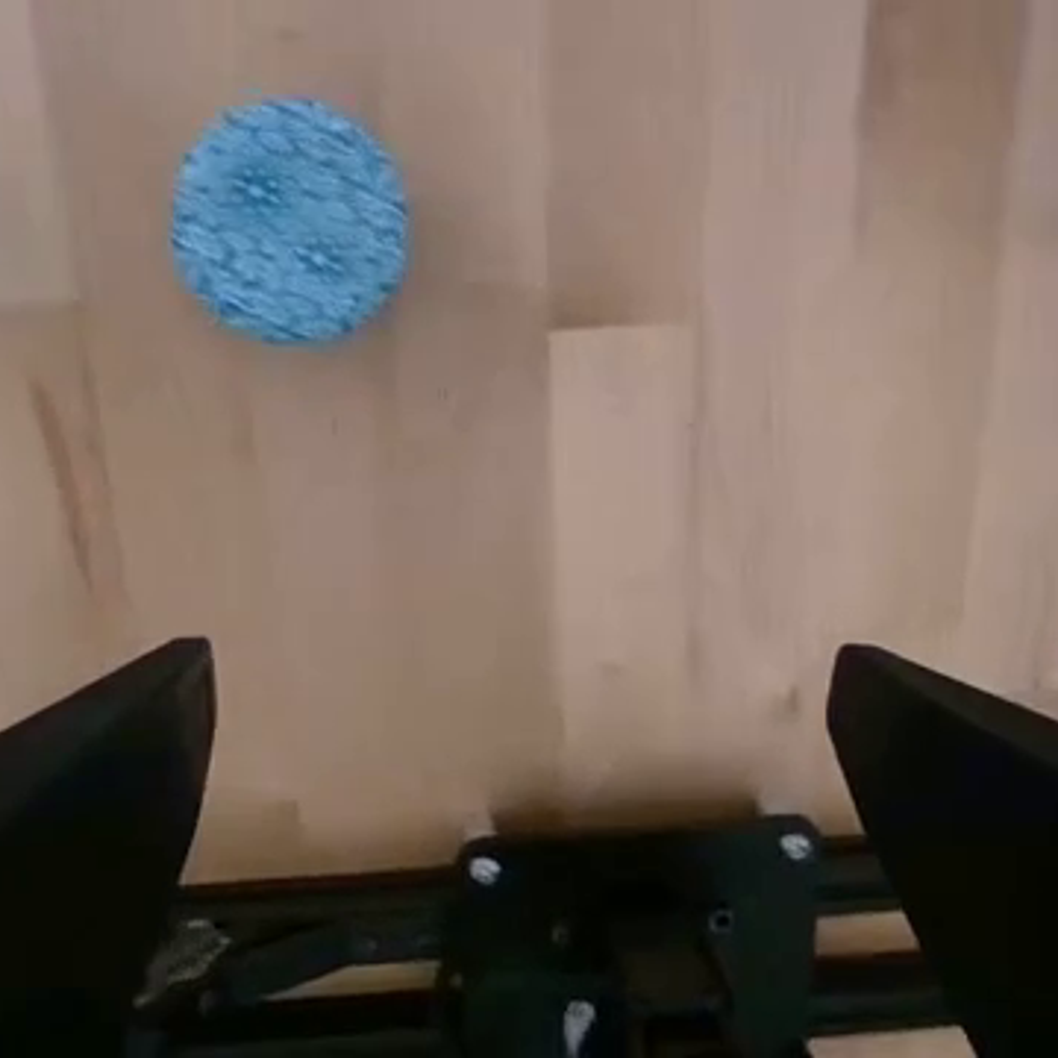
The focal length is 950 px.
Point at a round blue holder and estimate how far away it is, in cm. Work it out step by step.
Position in the image: (289, 236)
Edge pixels: (289, 101), (289, 342)
Apparent span = 342 - 101 = 241 px
Physical span ≈ 5.9 cm
Distance from the camera = focal length × physical span / apparent span = 950 × 5.9 / 241 = 23.3 cm
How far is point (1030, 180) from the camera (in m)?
0.285
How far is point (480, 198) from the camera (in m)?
0.281
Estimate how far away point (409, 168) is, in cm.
27.7
